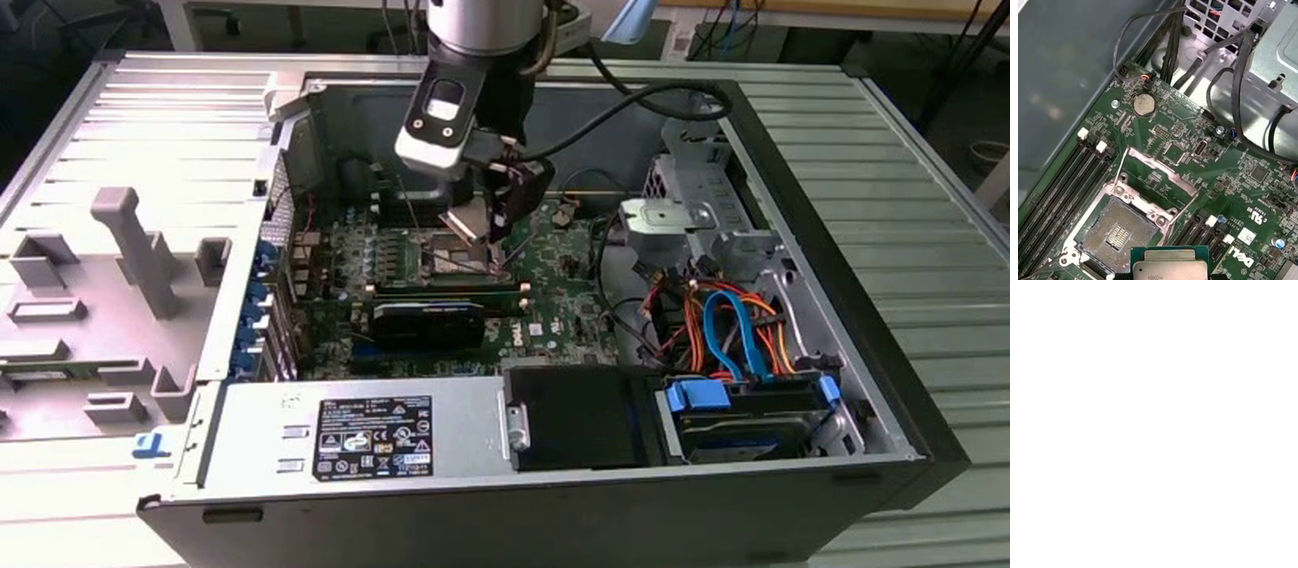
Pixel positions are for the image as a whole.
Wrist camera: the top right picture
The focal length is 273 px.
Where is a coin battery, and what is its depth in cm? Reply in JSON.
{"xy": [1144, 104], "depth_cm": 25.0}
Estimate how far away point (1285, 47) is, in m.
0.168
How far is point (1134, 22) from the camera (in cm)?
22.8
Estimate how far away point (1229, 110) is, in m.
0.266
